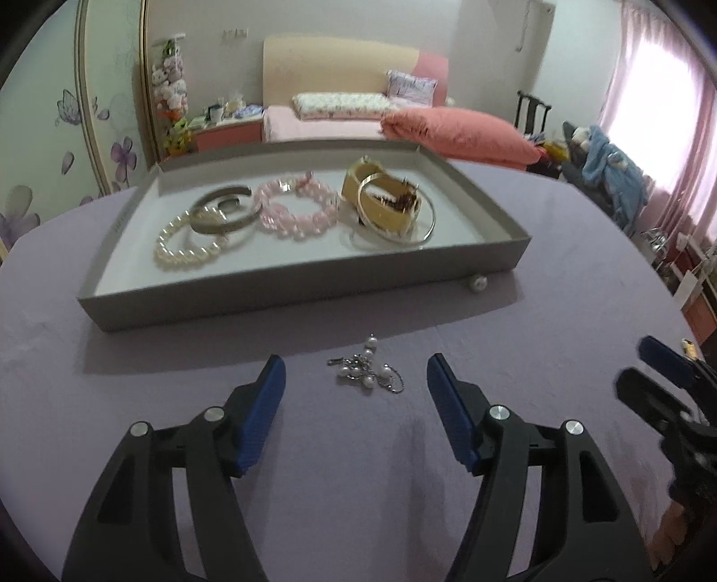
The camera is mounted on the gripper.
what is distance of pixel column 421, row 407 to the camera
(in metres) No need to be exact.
0.13 m
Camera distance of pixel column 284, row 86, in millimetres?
1484 mm
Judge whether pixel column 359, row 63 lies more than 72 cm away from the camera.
Yes
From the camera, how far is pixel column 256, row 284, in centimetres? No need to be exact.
14 cm
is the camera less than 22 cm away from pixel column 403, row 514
Yes
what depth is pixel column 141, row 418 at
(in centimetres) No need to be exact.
10 cm
